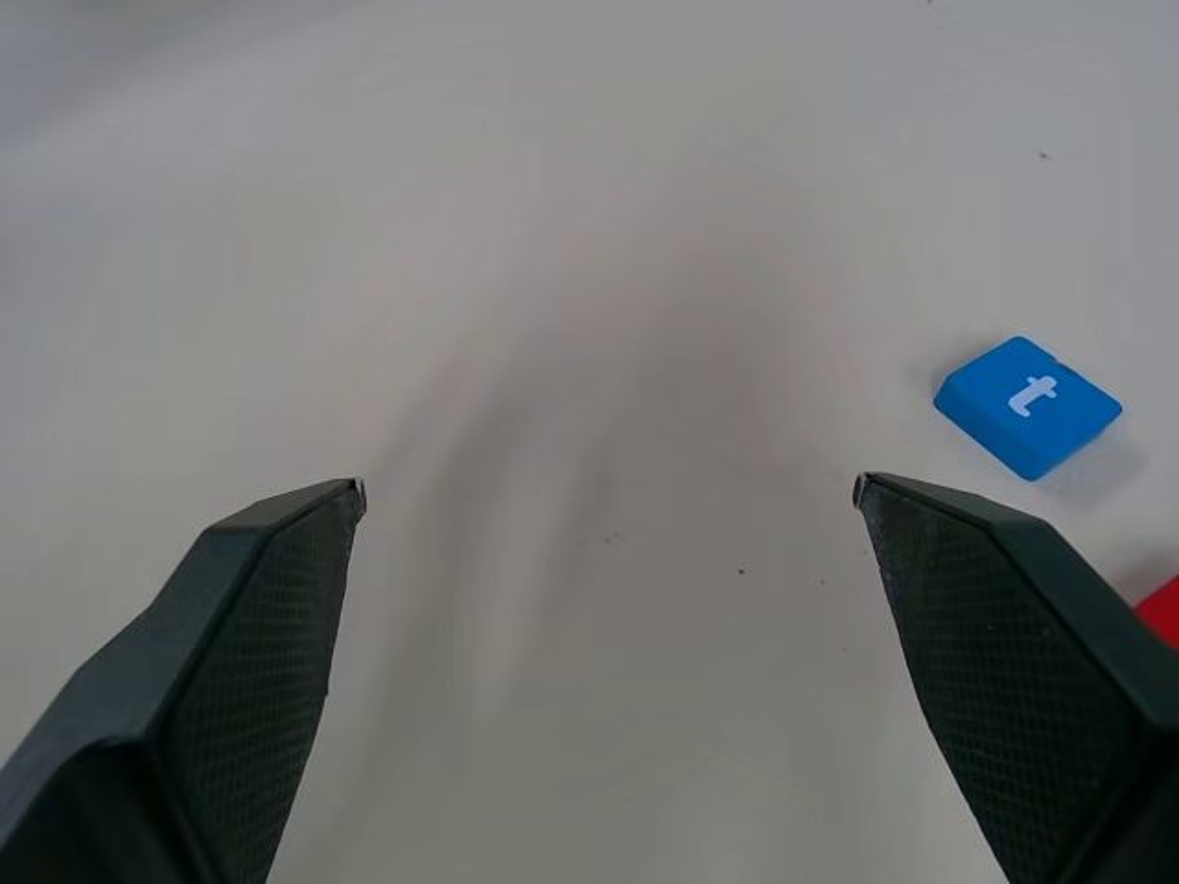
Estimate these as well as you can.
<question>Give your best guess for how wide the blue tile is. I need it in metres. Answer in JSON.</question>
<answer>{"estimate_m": 0.032}</answer>
